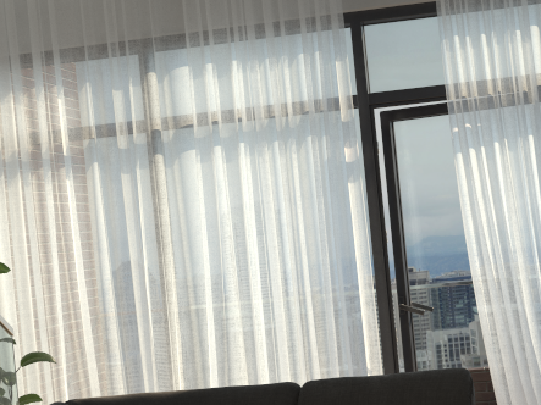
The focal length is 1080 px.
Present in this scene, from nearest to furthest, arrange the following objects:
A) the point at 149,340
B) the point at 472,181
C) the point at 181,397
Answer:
the point at 181,397 < the point at 472,181 < the point at 149,340

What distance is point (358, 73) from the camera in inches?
227

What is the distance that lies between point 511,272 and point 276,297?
1.23 metres

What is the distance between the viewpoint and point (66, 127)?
19.3ft

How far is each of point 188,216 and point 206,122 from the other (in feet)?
1.69

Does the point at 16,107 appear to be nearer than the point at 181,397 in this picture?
No

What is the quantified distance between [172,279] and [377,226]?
112 cm

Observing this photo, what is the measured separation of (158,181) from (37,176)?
0.68 meters

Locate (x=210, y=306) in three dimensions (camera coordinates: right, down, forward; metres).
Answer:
(-0.31, 0.55, 5.70)

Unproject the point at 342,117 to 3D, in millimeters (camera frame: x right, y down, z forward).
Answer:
(371, -434, 5561)

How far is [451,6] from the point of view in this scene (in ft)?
18.2

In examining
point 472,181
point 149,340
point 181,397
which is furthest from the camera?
point 149,340

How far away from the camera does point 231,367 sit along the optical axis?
19.0ft

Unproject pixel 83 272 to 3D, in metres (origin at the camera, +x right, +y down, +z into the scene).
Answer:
(-0.99, 0.38, 5.88)

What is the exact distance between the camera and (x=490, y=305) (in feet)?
17.1

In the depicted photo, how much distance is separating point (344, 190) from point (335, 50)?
0.73m

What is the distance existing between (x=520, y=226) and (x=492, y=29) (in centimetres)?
103

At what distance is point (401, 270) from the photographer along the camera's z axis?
591 cm

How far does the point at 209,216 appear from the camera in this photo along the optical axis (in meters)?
5.72

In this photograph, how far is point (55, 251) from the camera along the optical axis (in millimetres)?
5890

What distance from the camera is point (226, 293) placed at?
581 centimetres

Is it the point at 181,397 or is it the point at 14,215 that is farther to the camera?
the point at 14,215
